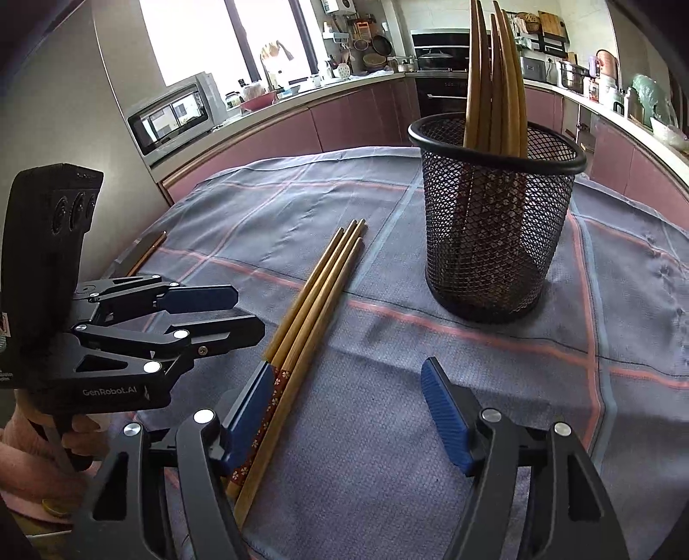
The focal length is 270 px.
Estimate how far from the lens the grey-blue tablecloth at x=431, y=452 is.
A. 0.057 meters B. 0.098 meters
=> B. 0.098 meters
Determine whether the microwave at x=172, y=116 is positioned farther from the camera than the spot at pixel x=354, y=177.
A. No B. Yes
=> B. Yes
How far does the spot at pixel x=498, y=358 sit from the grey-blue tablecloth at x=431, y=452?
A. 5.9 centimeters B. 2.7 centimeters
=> A. 5.9 centimeters
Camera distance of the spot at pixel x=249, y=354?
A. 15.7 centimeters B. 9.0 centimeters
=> A. 15.7 centimeters
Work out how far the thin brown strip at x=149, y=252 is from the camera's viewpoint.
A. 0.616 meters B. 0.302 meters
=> B. 0.302 meters
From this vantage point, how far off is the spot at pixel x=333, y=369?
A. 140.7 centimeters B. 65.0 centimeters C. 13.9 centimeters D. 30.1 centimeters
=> C. 13.9 centimeters
